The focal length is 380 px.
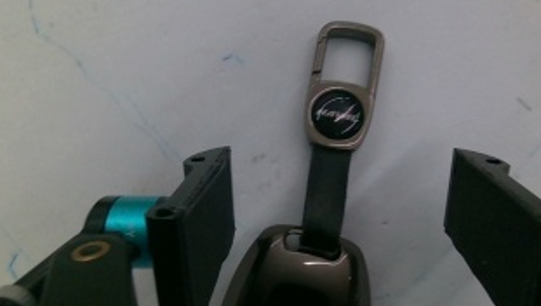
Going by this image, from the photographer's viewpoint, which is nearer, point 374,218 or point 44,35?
point 374,218

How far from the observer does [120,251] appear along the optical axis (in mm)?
68

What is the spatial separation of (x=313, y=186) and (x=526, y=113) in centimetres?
7.3

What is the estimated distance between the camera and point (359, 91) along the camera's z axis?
0.113 m

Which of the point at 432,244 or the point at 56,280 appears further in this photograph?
the point at 432,244

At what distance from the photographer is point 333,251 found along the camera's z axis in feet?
0.320

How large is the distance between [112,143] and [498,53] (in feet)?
0.425

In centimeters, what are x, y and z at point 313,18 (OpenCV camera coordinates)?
(1.5, -4.6, 12.6)

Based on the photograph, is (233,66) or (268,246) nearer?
(268,246)

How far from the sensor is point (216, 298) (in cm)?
11.4

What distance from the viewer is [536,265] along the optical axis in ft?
0.192

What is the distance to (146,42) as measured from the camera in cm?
13.2

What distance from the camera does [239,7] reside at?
5.13 inches

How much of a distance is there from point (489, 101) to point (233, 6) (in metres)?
0.091

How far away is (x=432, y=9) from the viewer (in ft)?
0.401

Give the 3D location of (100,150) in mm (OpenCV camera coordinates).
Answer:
(-55, -1, 127)

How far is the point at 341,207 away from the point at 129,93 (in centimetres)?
7.9

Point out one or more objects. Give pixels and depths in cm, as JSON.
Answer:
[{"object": "metal clasp", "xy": [345, 89], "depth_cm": 11.3}, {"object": "dark glossy key fob", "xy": [296, 301], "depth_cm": 9.5}]
